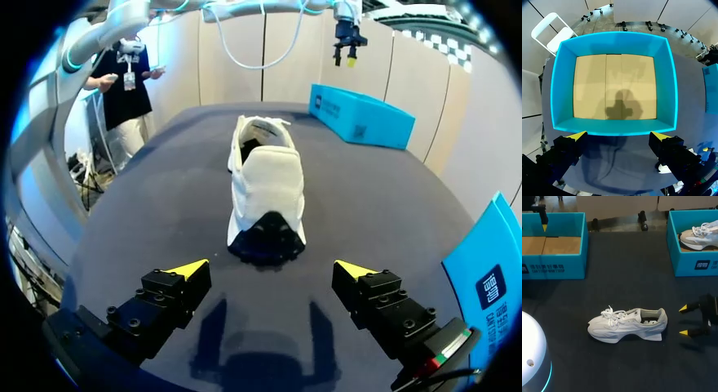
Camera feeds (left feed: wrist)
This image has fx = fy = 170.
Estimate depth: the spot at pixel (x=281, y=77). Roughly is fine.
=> 138 cm from the camera.
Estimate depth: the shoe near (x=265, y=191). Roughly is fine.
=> 13 cm from the camera.
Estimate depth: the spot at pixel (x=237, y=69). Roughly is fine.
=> 131 cm from the camera.
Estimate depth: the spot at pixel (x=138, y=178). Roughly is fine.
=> 29 cm from the camera.
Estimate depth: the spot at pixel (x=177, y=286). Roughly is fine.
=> 7 cm from the camera.
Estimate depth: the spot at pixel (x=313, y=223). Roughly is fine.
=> 23 cm from the camera.
